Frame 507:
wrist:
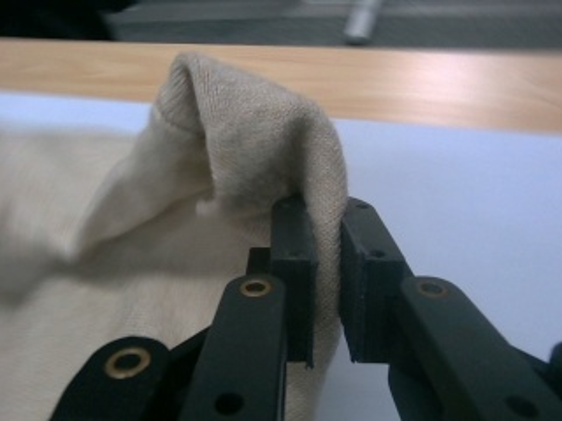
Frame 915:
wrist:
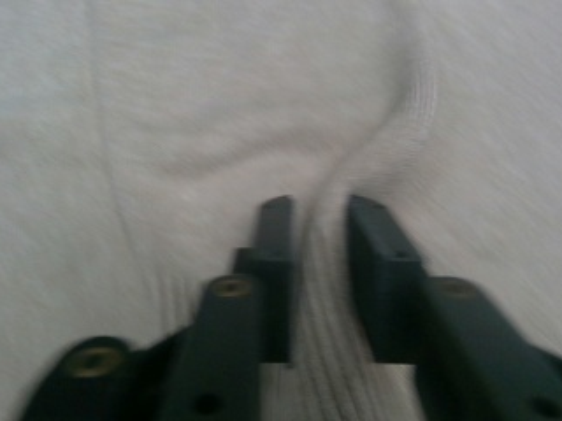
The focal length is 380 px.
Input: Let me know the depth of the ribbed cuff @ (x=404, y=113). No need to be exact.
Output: The range from the camera to the ribbed cuff @ (x=404, y=113) is 132 mm.
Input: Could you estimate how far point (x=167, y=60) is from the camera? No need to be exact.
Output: The picture puts point (x=167, y=60) at a depth of 143 mm.
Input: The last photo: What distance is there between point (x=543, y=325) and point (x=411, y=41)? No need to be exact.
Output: The distance separating point (x=543, y=325) and point (x=411, y=41) is roughly 107 mm.
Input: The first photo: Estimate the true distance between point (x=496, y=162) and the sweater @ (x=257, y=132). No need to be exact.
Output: In the real scene, point (x=496, y=162) and the sweater @ (x=257, y=132) are separated by 154 mm, point to point.
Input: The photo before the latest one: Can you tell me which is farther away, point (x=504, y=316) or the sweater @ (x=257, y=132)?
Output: Checking point (x=504, y=316) against the sweater @ (x=257, y=132), the farther from the camera turns out to be point (x=504, y=316).
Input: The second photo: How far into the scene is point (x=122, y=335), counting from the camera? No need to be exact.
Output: In camera coordinates, point (x=122, y=335) has a depth of 91 mm.
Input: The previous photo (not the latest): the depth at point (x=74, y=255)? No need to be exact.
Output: Looking through the camera, point (x=74, y=255) is about 172 mm away.
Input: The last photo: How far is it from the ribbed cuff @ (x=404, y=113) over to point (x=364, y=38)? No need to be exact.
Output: The distance separating the ribbed cuff @ (x=404, y=113) and point (x=364, y=38) is roughly 36 mm.
